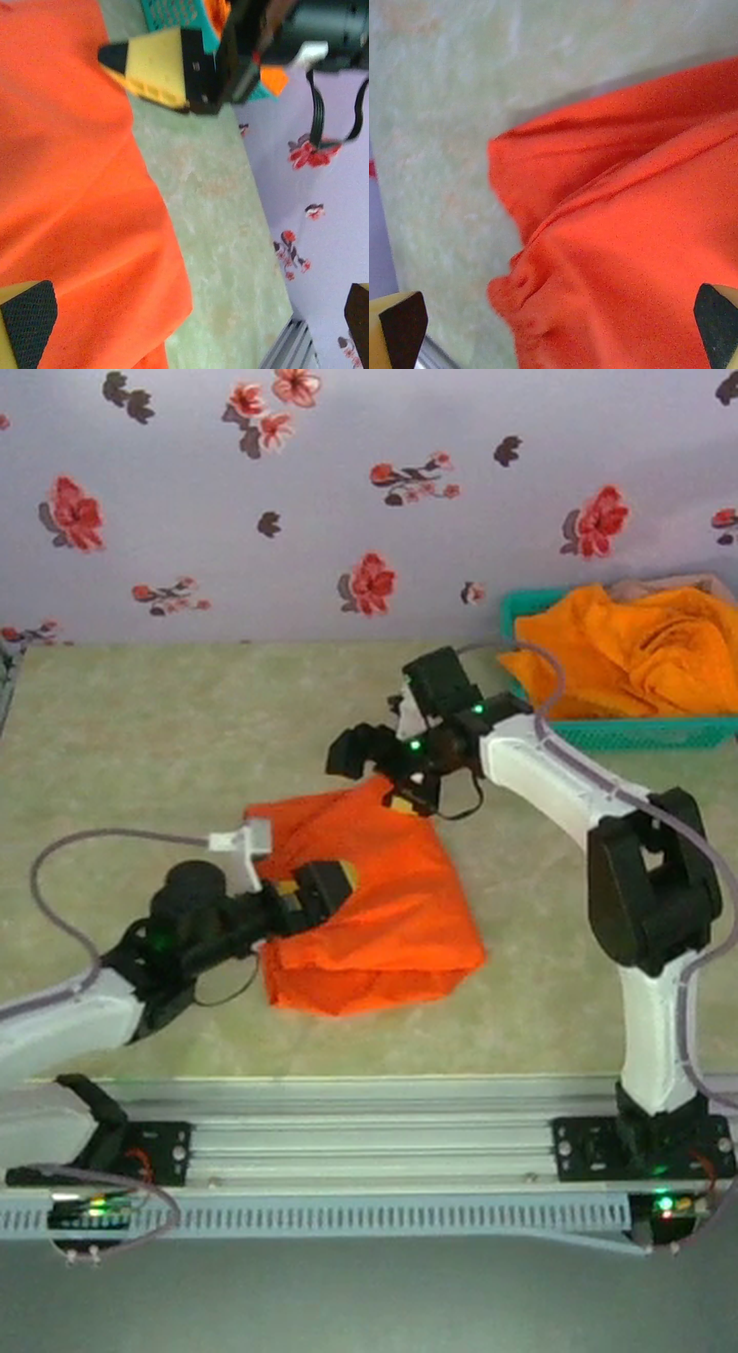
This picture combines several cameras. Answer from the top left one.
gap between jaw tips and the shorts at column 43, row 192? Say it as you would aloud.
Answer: twelve centimetres
